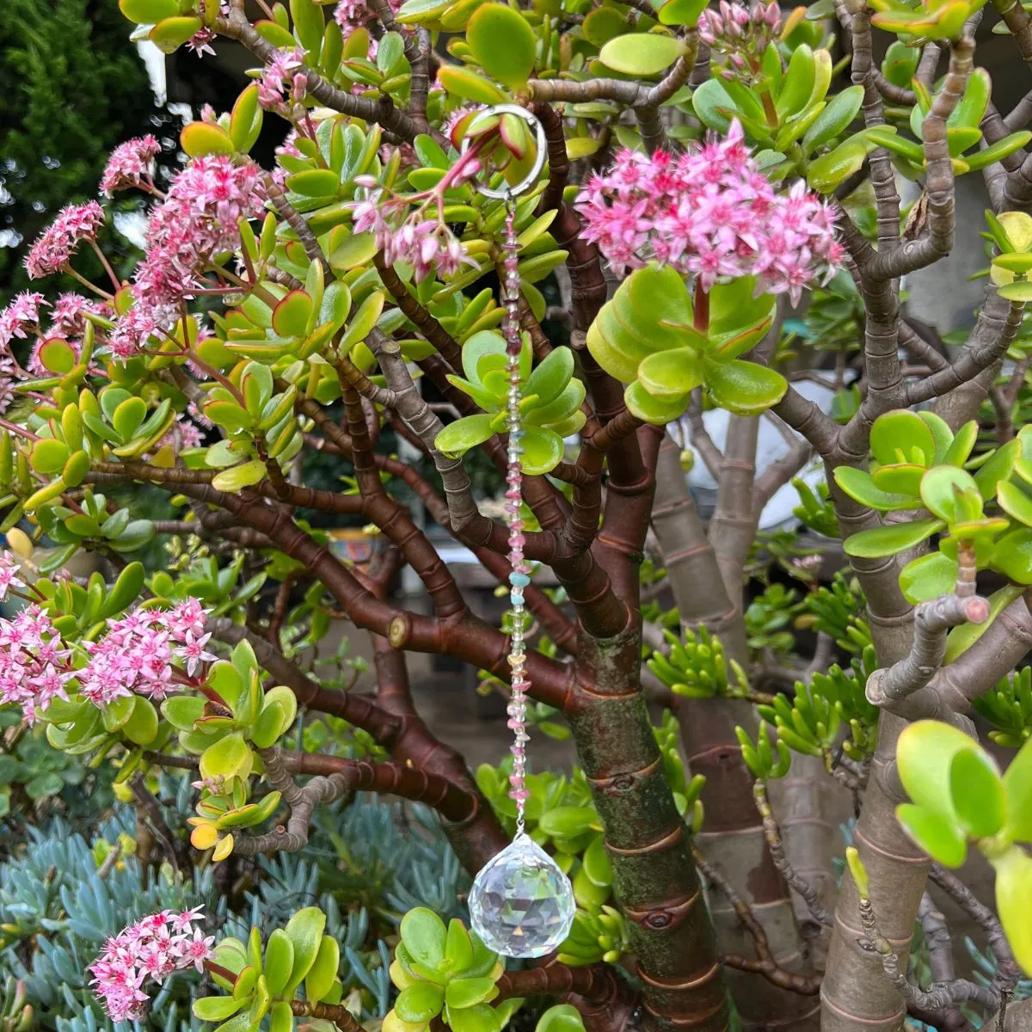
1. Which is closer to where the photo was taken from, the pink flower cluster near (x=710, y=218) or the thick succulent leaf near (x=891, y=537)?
That would be the pink flower cluster.
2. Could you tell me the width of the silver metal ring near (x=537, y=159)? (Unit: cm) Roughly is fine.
My estimate is 3cm.
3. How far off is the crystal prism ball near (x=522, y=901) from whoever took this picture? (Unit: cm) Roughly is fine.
42cm, roughly.
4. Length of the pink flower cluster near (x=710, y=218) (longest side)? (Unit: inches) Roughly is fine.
3in, roughly.
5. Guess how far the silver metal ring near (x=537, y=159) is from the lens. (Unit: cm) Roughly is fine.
It's roughly 35cm from the lens.
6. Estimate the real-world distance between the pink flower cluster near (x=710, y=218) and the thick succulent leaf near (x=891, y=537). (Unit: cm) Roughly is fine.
Around 12cm, point to point.
